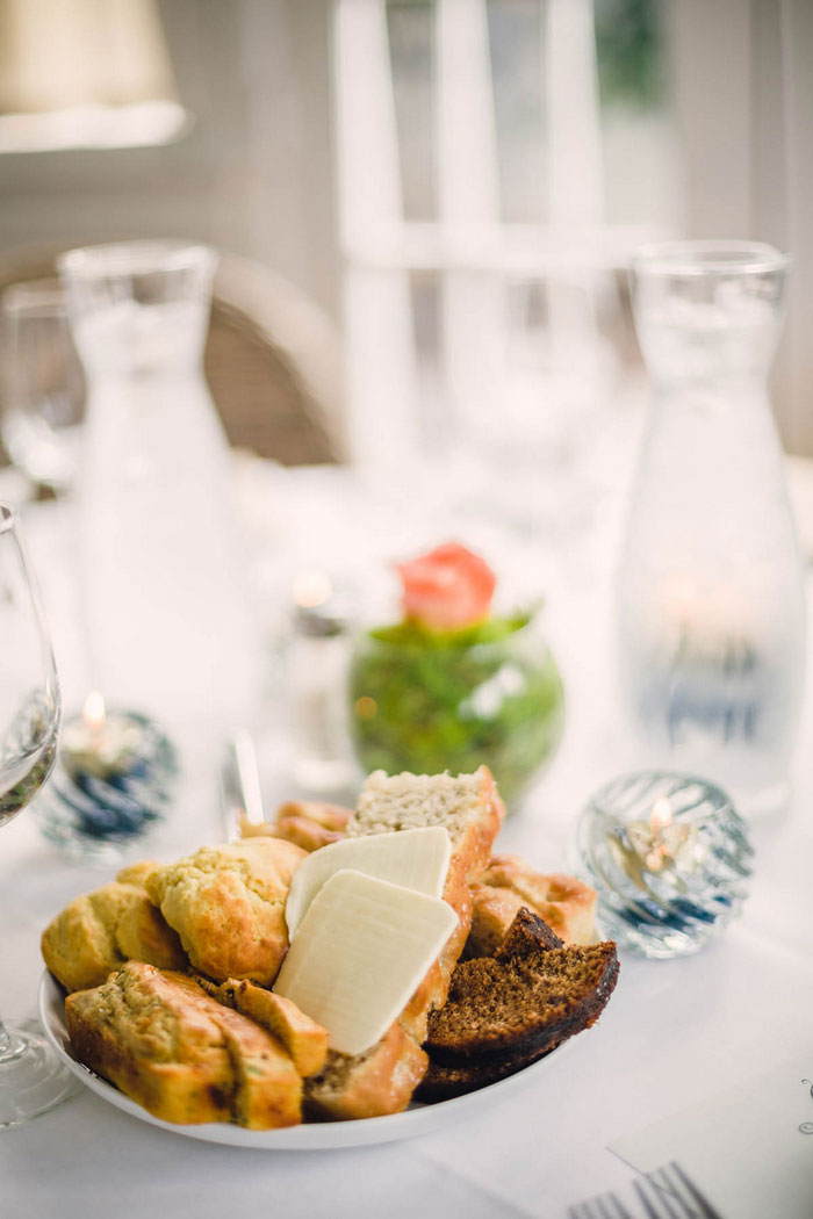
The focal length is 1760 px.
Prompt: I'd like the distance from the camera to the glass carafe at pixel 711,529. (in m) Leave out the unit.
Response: 0.772

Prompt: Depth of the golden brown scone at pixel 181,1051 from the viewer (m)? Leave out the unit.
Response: 0.546

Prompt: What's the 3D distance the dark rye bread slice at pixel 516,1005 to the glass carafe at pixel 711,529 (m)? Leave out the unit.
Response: 0.275

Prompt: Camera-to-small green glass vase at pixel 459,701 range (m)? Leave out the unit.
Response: 0.781

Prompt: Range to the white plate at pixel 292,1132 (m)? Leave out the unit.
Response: 0.543

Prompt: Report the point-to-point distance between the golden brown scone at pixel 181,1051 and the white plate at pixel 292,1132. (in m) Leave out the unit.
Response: 0.042

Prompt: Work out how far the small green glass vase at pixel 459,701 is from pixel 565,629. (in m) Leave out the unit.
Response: 0.265

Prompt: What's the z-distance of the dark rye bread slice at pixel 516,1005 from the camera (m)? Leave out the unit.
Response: 0.574

